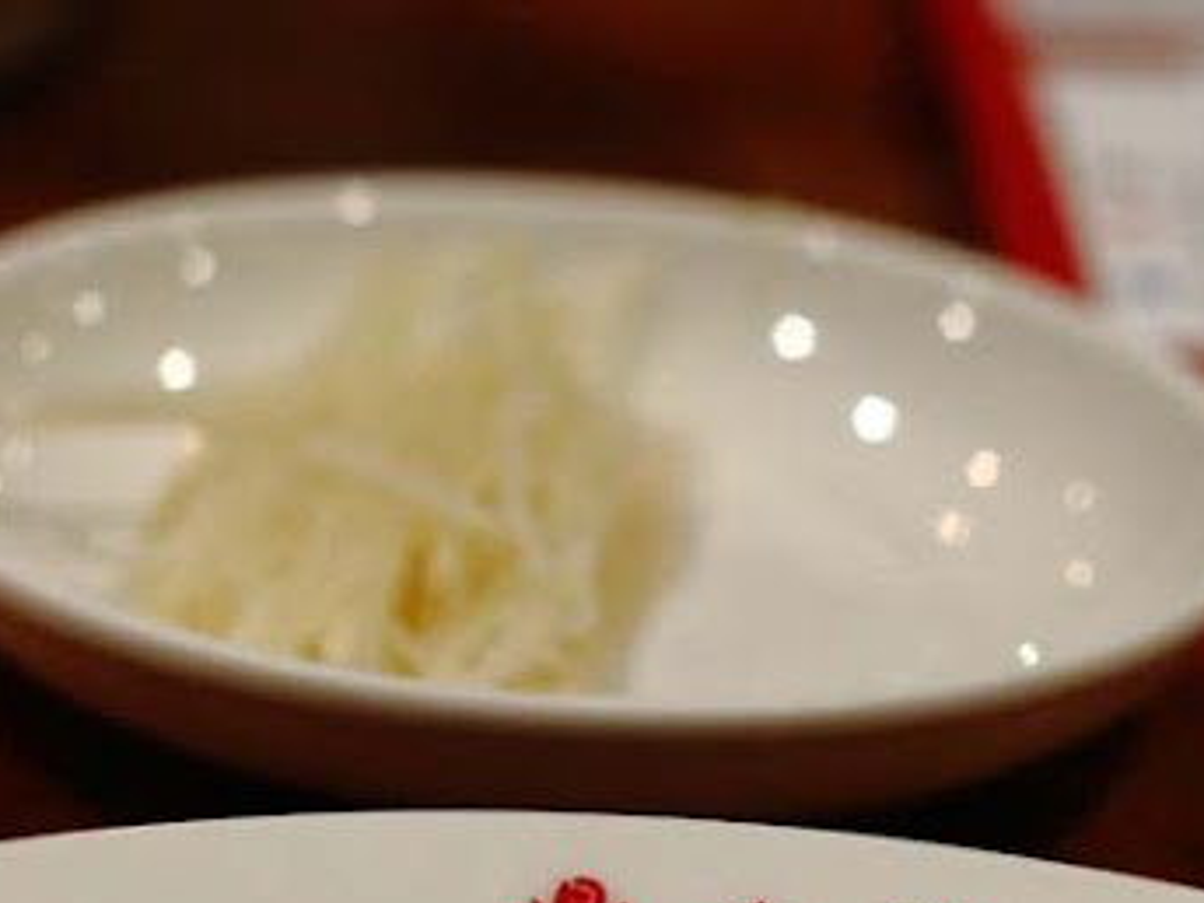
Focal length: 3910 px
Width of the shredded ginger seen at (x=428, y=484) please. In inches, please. 1.3 in.
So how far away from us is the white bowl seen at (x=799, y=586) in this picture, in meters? 0.262 m.
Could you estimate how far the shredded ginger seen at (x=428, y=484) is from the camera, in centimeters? 25.2 cm.
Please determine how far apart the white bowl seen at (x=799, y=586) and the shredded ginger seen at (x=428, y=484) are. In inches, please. 1.0 in.
